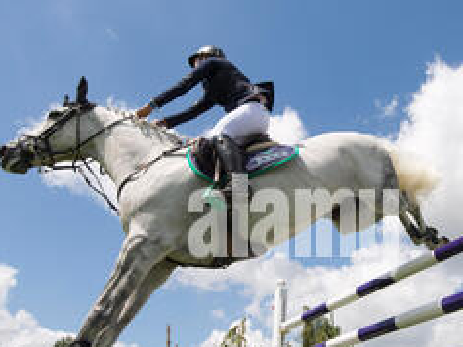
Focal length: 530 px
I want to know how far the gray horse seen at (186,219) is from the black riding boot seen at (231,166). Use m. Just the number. 0.38
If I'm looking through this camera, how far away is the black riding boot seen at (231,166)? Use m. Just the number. 2.87
